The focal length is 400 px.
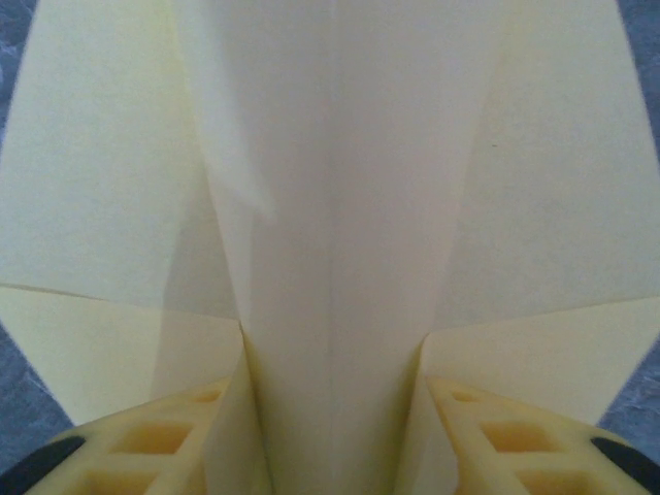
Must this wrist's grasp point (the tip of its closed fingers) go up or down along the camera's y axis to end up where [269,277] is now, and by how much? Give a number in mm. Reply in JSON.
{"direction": "up", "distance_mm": 28}

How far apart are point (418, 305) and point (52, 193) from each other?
0.092 m

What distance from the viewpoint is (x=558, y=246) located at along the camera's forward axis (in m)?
0.096

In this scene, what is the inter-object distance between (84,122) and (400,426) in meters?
0.105

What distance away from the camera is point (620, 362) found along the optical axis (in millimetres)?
94

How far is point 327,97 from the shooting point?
0.269 ft

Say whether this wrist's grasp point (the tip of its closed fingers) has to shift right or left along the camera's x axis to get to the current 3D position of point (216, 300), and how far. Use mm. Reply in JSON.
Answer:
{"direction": "left", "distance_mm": 28}

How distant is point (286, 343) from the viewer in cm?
8.8

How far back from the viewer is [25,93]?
0.322 ft

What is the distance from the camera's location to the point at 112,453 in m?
0.060

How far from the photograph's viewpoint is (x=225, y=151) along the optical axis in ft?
0.295

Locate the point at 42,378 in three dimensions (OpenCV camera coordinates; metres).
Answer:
(-0.070, 0.032, 0.095)

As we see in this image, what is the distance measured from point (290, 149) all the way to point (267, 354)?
4.5 centimetres

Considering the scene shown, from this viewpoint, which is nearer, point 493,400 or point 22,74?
point 493,400

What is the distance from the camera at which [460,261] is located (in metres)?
0.095

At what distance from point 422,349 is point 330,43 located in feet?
0.227

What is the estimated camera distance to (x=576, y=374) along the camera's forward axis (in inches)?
3.70

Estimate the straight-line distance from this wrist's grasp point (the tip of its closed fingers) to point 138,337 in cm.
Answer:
4.8

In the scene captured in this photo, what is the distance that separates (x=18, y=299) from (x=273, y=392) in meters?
0.066

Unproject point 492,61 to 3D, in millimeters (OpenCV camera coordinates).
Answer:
(37, -43, 95)

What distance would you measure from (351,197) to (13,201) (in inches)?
3.26

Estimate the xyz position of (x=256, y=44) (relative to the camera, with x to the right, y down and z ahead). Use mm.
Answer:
(-16, -42, 84)

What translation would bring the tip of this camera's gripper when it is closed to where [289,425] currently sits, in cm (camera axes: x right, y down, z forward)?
(-1.1, 0.6, -0.2)
